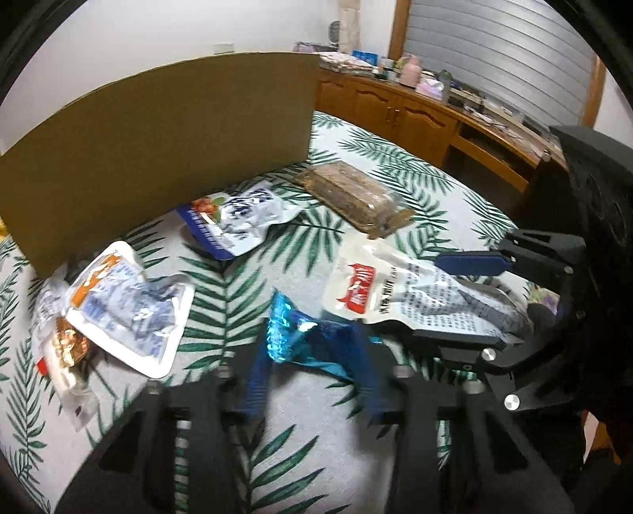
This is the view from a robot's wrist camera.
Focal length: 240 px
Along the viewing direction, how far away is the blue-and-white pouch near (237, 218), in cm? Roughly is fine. 16
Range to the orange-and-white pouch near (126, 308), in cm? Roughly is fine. 11
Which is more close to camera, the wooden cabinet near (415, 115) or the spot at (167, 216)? spot at (167, 216)
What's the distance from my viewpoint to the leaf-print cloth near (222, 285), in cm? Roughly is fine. 14
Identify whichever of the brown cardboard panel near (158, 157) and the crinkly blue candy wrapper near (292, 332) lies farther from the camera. brown cardboard panel
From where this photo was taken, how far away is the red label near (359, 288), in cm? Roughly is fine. 14
